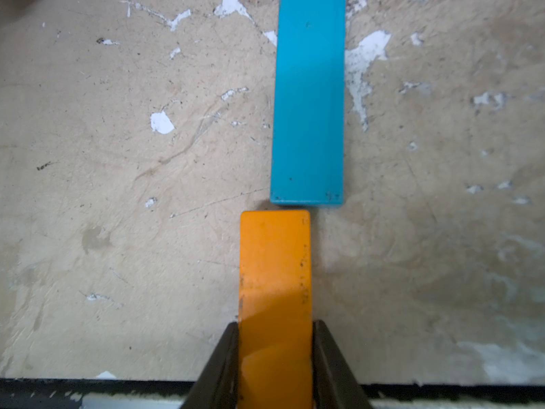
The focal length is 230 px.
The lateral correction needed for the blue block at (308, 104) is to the right.
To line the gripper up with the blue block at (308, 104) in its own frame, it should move 0.01 m right and 0.08 m up.
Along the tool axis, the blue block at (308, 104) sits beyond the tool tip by 0.04 m.
